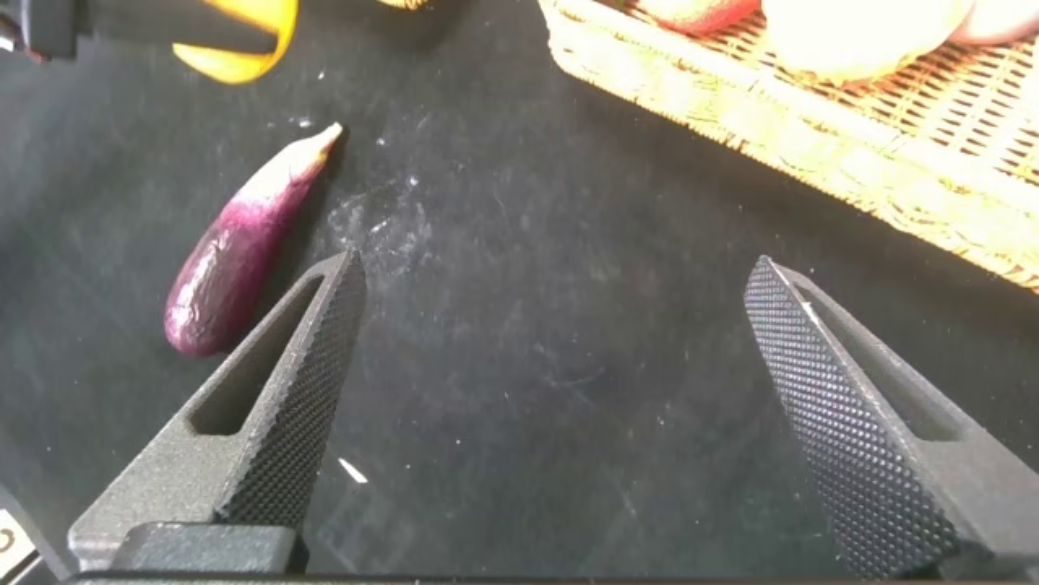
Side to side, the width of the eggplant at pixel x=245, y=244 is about 4.2 cm.
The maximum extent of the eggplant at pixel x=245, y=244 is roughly 14.8 cm.
